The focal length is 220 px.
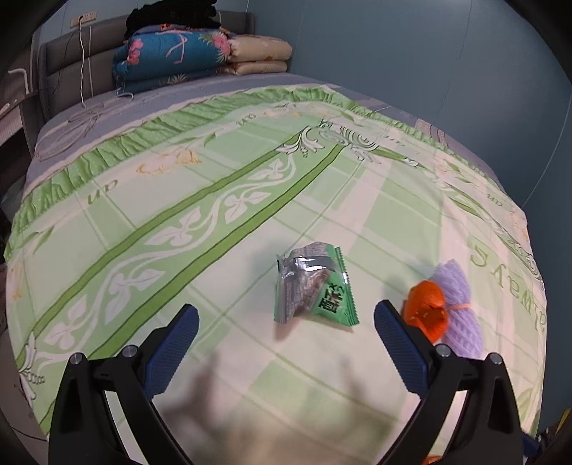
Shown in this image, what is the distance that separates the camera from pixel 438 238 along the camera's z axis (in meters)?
0.281

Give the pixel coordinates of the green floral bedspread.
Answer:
(161, 214)

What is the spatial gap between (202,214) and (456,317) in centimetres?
31.0

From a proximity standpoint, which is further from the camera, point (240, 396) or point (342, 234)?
point (342, 234)

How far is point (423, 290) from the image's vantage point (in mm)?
178

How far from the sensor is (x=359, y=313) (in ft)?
0.632

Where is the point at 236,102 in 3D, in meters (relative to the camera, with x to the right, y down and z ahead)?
(-0.149, -0.429, 0.558)

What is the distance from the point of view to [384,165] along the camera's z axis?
15.29 inches

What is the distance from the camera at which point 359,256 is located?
241 mm

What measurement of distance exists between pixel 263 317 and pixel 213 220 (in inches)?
5.05

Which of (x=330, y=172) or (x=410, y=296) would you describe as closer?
(x=410, y=296)

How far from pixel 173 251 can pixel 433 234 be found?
35.2 centimetres

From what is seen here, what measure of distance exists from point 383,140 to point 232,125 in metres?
0.390

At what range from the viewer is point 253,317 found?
0.177 metres

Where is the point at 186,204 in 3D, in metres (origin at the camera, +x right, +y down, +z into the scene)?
(-0.124, -0.048, 0.253)

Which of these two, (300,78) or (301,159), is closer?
(301,159)

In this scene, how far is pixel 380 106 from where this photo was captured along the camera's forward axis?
0.987 m

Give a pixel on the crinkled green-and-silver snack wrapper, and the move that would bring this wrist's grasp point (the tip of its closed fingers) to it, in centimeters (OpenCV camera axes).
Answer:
(314, 288), offset (2.2, -0.1, 3.3)

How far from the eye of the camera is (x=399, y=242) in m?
0.265
